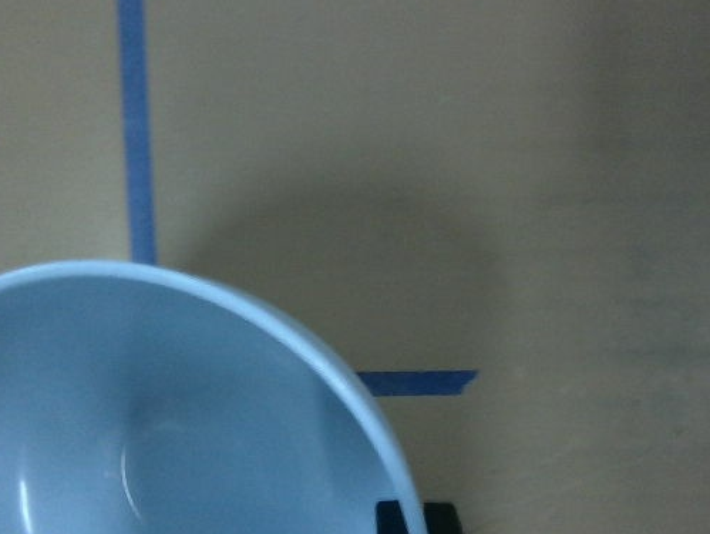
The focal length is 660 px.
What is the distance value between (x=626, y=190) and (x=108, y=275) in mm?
182

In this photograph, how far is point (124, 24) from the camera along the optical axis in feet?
0.791

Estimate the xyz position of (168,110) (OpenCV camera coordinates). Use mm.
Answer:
(-68, -57, 244)

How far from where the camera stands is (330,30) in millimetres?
238

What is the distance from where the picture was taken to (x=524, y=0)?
9.22 inches

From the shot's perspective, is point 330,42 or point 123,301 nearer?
point 123,301

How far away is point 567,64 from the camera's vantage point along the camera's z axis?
0.774ft

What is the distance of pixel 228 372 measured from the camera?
0.570 ft

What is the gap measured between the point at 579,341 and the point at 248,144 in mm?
144

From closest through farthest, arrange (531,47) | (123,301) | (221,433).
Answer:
(123,301) < (221,433) < (531,47)

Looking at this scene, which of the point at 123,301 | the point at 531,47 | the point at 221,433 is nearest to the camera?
the point at 123,301

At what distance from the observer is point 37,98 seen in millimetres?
246

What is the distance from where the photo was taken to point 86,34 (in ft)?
0.794

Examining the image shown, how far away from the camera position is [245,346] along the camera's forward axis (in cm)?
17.0

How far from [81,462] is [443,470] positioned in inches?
5.37

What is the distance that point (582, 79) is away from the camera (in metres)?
0.236

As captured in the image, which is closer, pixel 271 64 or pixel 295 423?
pixel 295 423

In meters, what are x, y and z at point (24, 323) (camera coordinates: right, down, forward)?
(-0.075, 0.013, 0.152)

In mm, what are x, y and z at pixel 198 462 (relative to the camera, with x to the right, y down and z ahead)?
(-43, 54, 180)

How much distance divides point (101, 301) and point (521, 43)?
0.168 meters

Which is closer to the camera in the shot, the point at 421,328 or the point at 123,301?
the point at 123,301

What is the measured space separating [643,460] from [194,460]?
17.4 cm

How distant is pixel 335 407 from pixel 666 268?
14.6 cm
